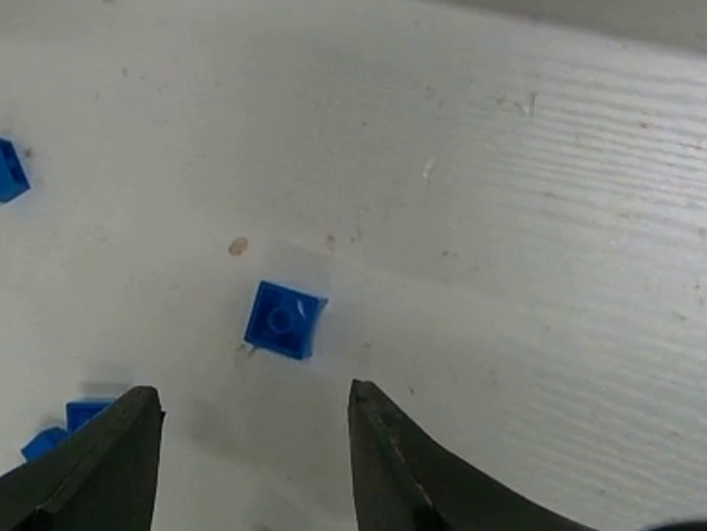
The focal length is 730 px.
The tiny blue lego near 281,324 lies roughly 1.3in from the fingertips.
